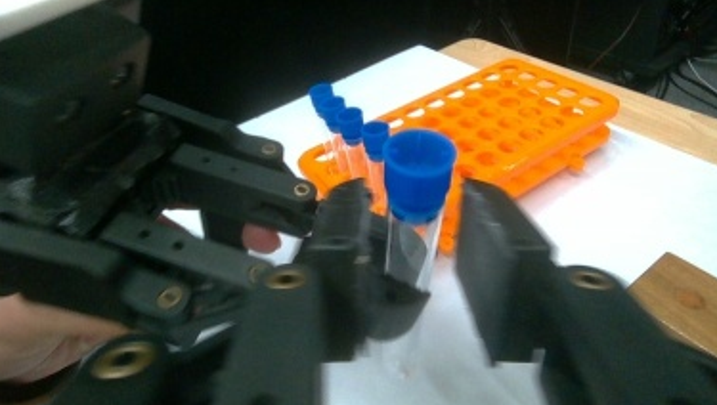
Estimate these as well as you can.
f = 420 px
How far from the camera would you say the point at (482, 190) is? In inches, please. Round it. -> Looks like 4 in.
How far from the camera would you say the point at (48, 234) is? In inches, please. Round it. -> Looks like 4 in.
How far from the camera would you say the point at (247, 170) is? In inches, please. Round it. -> Looks like 5 in.
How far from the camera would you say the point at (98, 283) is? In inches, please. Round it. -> Looks like 4 in.
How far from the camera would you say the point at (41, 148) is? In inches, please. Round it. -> Looks like 4 in.
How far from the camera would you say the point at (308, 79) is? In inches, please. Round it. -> Looks like 47 in.
